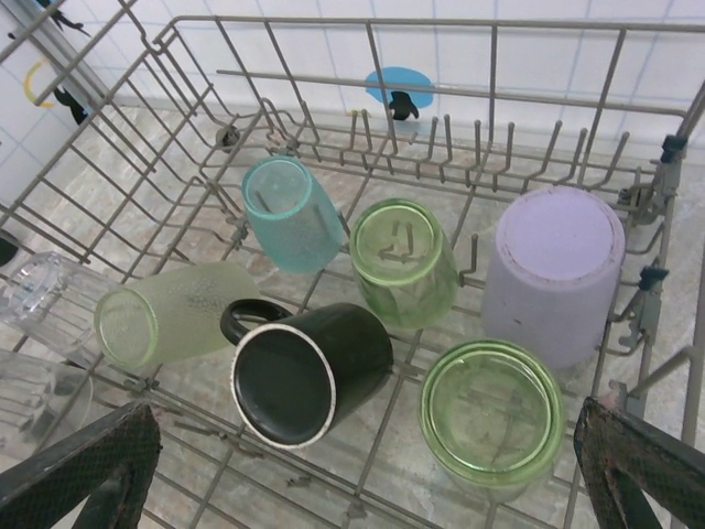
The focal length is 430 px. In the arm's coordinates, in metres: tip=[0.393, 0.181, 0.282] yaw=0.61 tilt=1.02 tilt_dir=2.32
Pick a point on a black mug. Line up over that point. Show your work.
Black mug: at (314, 369)
Where the gripper would land: (449, 498)
Offset right in the picture ≈ -0.066 m
Offset up in the picture ≈ 0.063 m
Picture right, in the arm's axes = (cos(yaw), sin(yaw)) = (cos(0.61), sin(0.61)) = (0.820, 0.573)
Picture up, in the arm's axes = (-sin(yaw), cos(yaw)) = (-0.573, 0.820)
Move = offset right * picture right + offset up * picture up = -0.066 * (0.820, 0.573) + 0.063 * (-0.573, 0.820) = (-0.090, 0.014) m
New position = tip + move = (0.393, 0.181) + (-0.090, 0.014) = (0.303, 0.195) m
Length of the move = sqrt((-0.090)^2 + 0.014^2) = 0.091 m
Lined up before the move (within 0.02 m)? 0.091 >= 0.02, so no
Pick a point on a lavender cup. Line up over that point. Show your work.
Lavender cup: at (551, 270)
Where the gripper would land: (449, 498)
Offset right in the picture ≈ 0.070 m
Offset up in the picture ≈ 0.089 m
Picture right, in the arm's axes = (cos(yaw), sin(yaw)) = (cos(0.61), sin(0.61)) = (0.820, 0.573)
Picture up, in the arm's axes = (-sin(yaw), cos(yaw)) = (-0.573, 0.820)
Move = offset right * picture right + offset up * picture up = 0.070 * (0.820, 0.573) + 0.089 * (-0.573, 0.820) = (0.006, 0.113) m
New position = tip + move = (0.393, 0.181) + (0.006, 0.113) = (0.399, 0.294) m
Length of the move = sqrt(0.006^2 + 0.113^2) = 0.113 m
Lined up before the move (within 0.02 m)? 0.113 >= 0.02, so no
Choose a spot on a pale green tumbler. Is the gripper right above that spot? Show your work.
Pale green tumbler: at (165, 314)
Where the gripper would land: (449, 498)
Offset right in the picture ≈ -0.175 m
Offset up in the picture ≈ 0.108 m
Picture right, in the arm's axes = (cos(yaw), sin(yaw)) = (cos(0.61), sin(0.61)) = (0.820, 0.573)
Picture up, in the arm's axes = (-sin(yaw), cos(yaw)) = (-0.573, 0.820)
Move = offset right * picture right + offset up * picture up = -0.175 * (0.820, 0.573) + 0.108 * (-0.573, 0.820) = (-0.205, -0.012) m
New position = tip + move = (0.393, 0.181) + (-0.205, -0.012) = (0.188, 0.169) m
Length of the move = sqrt((-0.205)^2 + (-0.012)^2) = 0.205 m
Lined up (within 0.02 m)? 0.205 >= 0.02, so no
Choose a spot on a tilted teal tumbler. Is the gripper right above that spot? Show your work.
Tilted teal tumbler: at (292, 215)
Where the gripper would land: (449, 498)
Offset right in the picture ≈ -0.085 m
Offset up in the picture ≈ 0.178 m
Picture right, in the arm's axes = (cos(yaw), sin(yaw)) = (cos(0.61), sin(0.61)) = (0.820, 0.573)
Picture up, in the arm's axes = (-sin(yaw), cos(yaw)) = (-0.573, 0.820)
Move = offset right * picture right + offset up * picture up = -0.085 * (0.820, 0.573) + 0.178 * (-0.573, 0.820) = (-0.172, 0.097) m
New position = tip + move = (0.393, 0.181) + (-0.172, 0.097) = (0.221, 0.278) m
Length of the move = sqrt((-0.172)^2 + 0.097^2) = 0.197 m
Lined up (within 0.02 m)? 0.197 >= 0.02, so no
